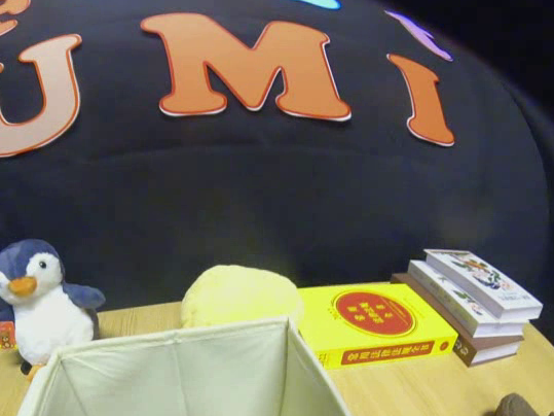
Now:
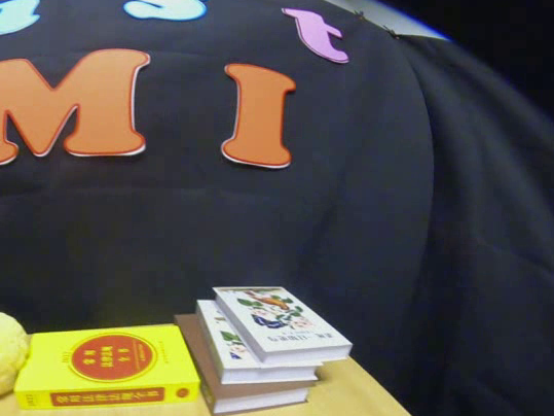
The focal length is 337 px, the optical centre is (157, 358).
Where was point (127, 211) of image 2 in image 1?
[342, 172]
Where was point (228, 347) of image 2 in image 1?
[468, 304]
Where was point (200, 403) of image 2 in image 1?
[454, 355]
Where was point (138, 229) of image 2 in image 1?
[352, 189]
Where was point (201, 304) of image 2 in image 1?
[417, 264]
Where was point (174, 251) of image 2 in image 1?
[382, 214]
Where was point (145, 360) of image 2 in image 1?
[406, 316]
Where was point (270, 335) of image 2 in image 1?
[497, 294]
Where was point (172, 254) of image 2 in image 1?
[380, 216]
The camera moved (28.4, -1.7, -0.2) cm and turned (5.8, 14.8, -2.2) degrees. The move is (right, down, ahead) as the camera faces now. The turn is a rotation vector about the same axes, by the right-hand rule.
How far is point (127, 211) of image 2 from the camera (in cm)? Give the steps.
In image 1: (342, 172)
Lens distortion: too large to triangulate
Depth by eye ≈ 58.8 cm
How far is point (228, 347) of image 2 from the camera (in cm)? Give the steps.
In image 1: (468, 304)
Lens distortion: too large to triangulate
Depth by eye ≈ 47.9 cm
